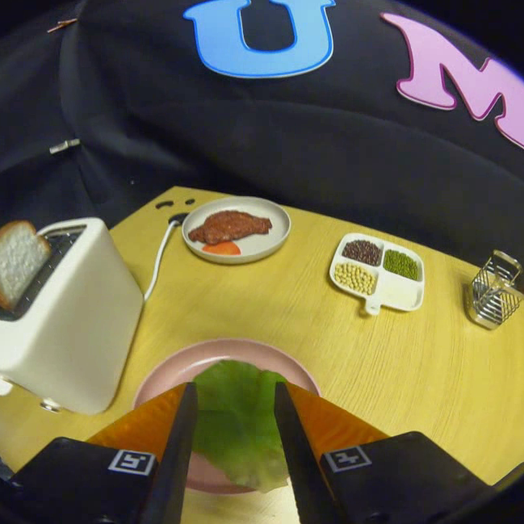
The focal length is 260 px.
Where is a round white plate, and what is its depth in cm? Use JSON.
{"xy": [257, 245], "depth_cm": 45.5}
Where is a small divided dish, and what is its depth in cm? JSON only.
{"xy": [396, 293], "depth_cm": 34.3}
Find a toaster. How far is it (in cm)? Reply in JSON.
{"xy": [48, 345], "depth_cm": 17.4}
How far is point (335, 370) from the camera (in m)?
0.29
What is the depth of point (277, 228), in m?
0.48
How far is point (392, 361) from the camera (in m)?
0.28
